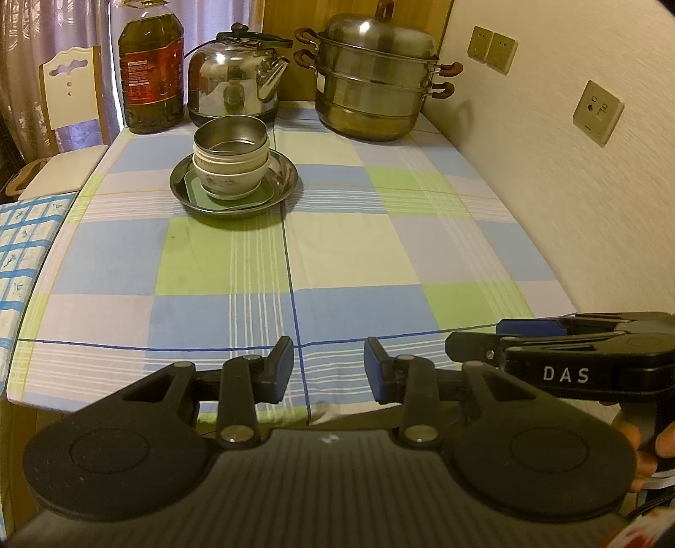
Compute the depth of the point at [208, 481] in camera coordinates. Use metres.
roughly 0.045 m

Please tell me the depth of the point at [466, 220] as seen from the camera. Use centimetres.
roughly 53.1 cm

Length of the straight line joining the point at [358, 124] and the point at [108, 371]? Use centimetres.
roughly 63.9 cm

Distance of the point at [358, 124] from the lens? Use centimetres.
roughly 63.4 cm

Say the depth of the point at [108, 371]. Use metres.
roughly 0.267 m

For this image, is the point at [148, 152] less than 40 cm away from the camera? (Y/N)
N

